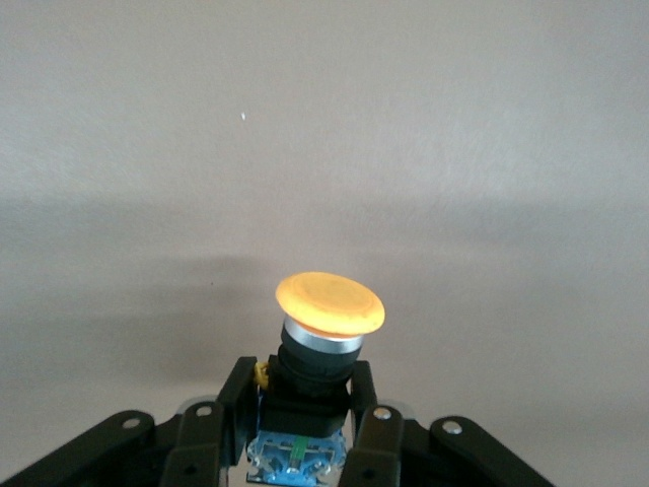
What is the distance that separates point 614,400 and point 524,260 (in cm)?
14.7

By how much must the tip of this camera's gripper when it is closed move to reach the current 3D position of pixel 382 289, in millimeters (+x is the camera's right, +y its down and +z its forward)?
(48, -34, 103)

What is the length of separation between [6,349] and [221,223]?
14.8cm

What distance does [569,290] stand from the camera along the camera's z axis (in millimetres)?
291

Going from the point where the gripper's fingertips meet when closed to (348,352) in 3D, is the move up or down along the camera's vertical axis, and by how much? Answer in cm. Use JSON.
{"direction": "up", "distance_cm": 2.7}

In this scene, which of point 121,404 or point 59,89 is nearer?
point 59,89

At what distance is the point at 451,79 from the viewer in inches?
9.96

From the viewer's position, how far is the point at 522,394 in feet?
0.977

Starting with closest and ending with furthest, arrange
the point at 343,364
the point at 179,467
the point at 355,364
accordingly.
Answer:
the point at 179,467
the point at 343,364
the point at 355,364

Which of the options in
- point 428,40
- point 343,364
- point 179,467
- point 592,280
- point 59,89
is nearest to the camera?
point 179,467

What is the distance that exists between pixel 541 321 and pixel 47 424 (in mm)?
343

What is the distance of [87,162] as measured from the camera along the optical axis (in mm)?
225

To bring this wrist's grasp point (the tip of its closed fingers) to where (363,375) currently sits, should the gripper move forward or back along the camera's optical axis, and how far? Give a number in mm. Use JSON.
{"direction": "back", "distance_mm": 18}

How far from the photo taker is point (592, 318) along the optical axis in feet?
0.979

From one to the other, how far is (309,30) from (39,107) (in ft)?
0.524

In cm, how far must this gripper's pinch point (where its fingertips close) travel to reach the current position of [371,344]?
11.5

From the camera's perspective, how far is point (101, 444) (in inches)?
3.91

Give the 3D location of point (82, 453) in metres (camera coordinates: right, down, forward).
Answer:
(-0.060, 0.051, 0.096)

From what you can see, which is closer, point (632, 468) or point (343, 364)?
point (343, 364)

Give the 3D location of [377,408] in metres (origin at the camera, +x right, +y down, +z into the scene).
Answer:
(0.015, 0.049, 0.120)

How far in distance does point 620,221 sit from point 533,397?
147 mm

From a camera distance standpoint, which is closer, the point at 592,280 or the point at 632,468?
the point at 592,280

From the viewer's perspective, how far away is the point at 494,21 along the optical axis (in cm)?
25.2

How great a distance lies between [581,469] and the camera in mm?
318

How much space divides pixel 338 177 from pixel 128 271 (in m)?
0.142

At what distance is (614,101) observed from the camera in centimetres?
27.4

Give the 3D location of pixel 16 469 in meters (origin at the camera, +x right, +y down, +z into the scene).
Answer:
(-0.195, 0.138, 0.245)
